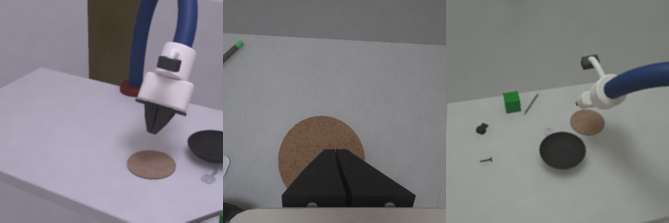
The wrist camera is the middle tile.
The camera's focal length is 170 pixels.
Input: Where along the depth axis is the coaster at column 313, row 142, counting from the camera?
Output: About 20.8 cm.
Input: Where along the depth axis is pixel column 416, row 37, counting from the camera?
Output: About 127.1 cm.
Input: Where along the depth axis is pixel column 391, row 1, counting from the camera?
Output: About 135.1 cm.
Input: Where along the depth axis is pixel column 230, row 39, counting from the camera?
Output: About 23.9 cm.
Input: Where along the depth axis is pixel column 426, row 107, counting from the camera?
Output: About 25.2 cm.
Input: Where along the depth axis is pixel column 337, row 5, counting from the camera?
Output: About 126.5 cm.
